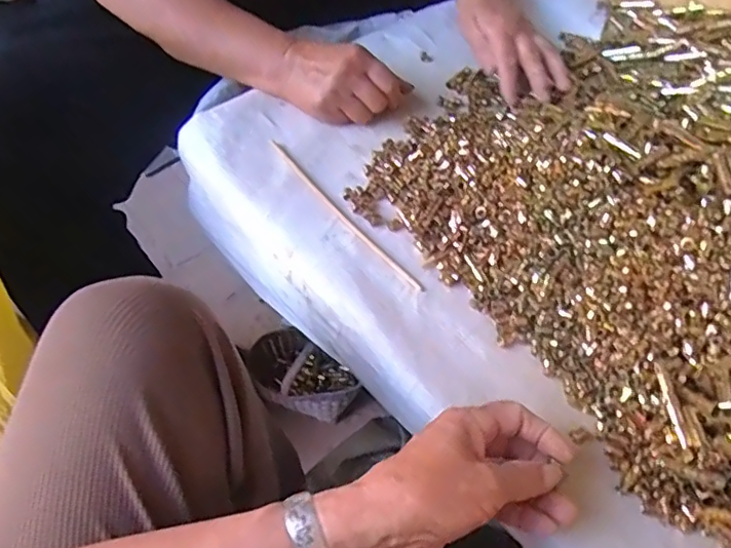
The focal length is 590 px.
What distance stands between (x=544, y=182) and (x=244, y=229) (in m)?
0.273

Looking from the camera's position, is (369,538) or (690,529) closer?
(369,538)

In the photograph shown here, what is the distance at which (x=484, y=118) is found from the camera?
2.062ft

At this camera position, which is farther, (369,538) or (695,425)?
(695,425)

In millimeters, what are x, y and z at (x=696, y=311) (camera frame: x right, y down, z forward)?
(249, 28, 443)

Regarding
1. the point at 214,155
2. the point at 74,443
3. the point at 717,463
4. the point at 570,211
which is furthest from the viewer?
the point at 214,155

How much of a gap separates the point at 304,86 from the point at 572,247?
1.006 feet

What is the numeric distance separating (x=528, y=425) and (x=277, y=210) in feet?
0.942

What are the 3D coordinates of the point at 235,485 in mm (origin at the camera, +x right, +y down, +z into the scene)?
(-82, 134, 371)

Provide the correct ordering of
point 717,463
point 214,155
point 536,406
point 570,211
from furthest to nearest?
point 214,155, point 570,211, point 536,406, point 717,463

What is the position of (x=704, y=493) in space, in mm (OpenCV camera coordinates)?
(214, 139, 373)

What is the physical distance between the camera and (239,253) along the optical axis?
1.859 feet

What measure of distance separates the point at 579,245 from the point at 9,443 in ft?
1.397

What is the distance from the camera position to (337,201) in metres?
0.544

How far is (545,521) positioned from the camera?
354 millimetres

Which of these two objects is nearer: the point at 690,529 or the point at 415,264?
the point at 690,529

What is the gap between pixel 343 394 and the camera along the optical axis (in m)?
0.800

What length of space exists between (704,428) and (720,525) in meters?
0.060

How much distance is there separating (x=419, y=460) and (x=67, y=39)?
1.845 feet

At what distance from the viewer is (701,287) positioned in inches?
17.59

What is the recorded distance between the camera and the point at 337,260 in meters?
0.502

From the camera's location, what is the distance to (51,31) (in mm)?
619

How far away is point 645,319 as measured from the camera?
445mm
